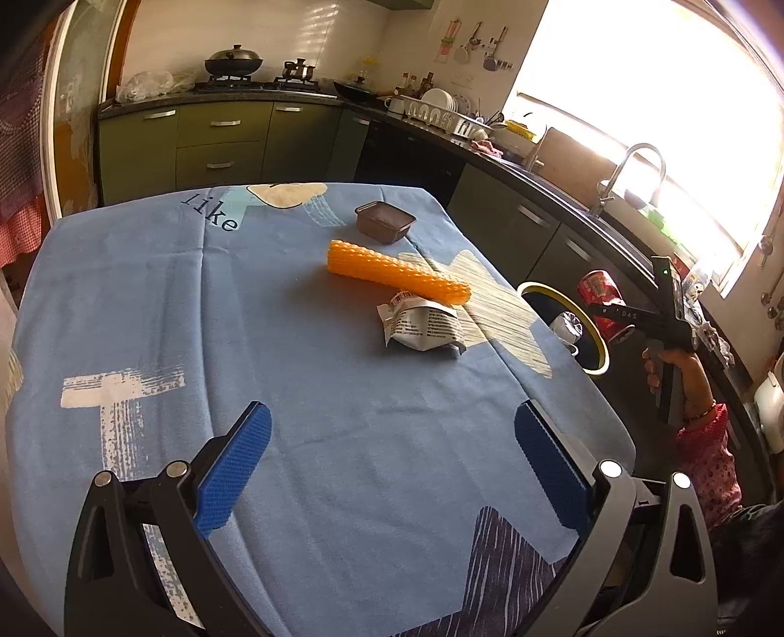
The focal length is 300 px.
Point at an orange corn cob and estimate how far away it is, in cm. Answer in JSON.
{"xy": [396, 272], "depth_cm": 27.0}
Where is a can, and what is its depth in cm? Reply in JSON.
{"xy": [599, 286], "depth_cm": 37.5}
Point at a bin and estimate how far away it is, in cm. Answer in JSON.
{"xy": [596, 343], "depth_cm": 50.7}
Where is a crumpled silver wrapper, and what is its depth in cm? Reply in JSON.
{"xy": [422, 328], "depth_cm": 26.1}
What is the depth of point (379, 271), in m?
0.270
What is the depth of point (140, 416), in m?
0.143
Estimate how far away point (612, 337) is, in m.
0.353
